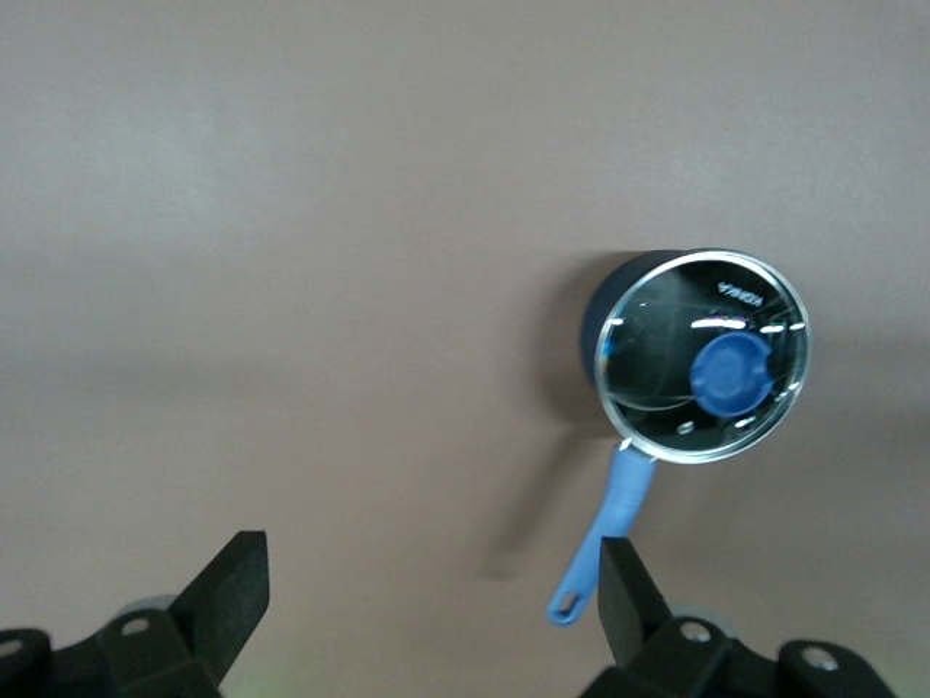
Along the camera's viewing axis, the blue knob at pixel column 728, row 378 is 0.406 m out.
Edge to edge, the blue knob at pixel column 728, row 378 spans 0.058 m.
